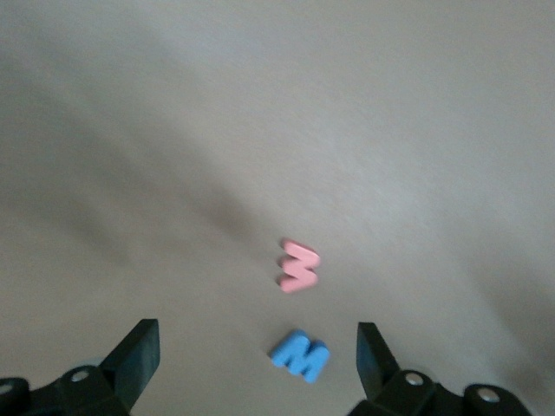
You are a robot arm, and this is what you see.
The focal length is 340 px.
depth of the point at [506, 225]	252 mm
depth of the point at [420, 308]	261 mm
depth of the point at [342, 107]	211 mm
depth of the point at [271, 320]	244 mm
depth of the point at [254, 239]	225 mm
depth of the point at [345, 94]	210 mm
the point at [518, 230] distance to camera	255 mm
the point at [271, 320] distance from the point at [420, 308]	116 mm
